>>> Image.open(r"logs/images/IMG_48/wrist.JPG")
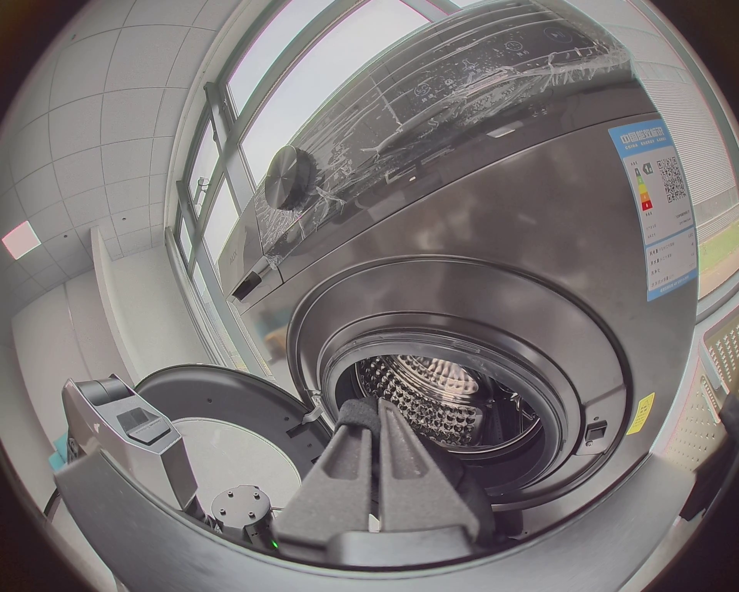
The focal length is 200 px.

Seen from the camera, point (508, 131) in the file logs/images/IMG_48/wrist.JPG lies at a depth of 7.7 cm.
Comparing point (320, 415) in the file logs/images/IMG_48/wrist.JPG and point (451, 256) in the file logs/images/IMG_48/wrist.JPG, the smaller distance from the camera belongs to point (451, 256) in the file logs/images/IMG_48/wrist.JPG.
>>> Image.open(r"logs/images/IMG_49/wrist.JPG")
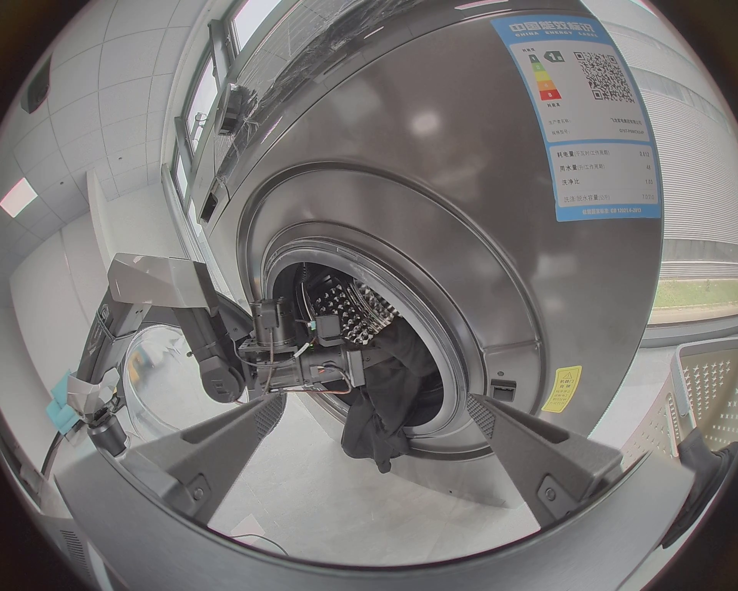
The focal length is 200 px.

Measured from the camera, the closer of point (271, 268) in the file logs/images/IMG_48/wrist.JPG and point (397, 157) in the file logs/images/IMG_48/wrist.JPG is point (397, 157) in the file logs/images/IMG_48/wrist.JPG.
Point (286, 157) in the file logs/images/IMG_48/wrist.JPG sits 14.9 cm from the camera.
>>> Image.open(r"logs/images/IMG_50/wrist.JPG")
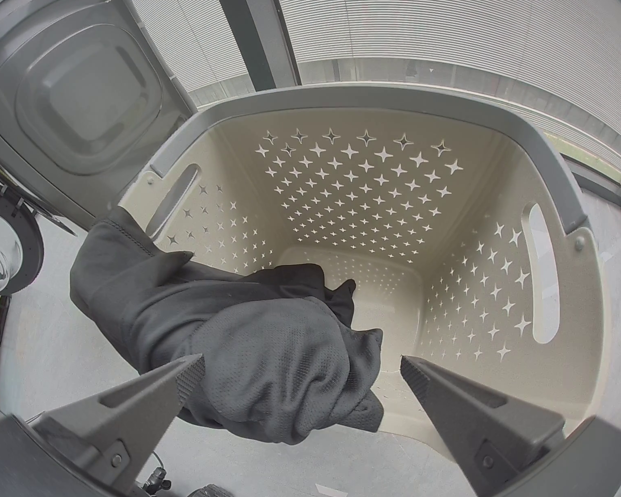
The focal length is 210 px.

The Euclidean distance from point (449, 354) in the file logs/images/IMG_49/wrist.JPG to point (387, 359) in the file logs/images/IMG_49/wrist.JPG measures 12.8 cm.
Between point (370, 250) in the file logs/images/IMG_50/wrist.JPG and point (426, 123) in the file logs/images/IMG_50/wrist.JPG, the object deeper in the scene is point (370, 250) in the file logs/images/IMG_50/wrist.JPG.
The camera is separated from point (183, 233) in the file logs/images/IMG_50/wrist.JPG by 24.1 cm.
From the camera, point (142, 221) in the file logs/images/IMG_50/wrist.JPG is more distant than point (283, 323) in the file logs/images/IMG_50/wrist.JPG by 5.4 cm.
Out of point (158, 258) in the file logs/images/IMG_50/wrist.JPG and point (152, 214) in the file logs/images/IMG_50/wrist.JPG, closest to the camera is point (158, 258) in the file logs/images/IMG_50/wrist.JPG.
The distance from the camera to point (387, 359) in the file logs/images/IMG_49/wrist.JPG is 27.0 cm.
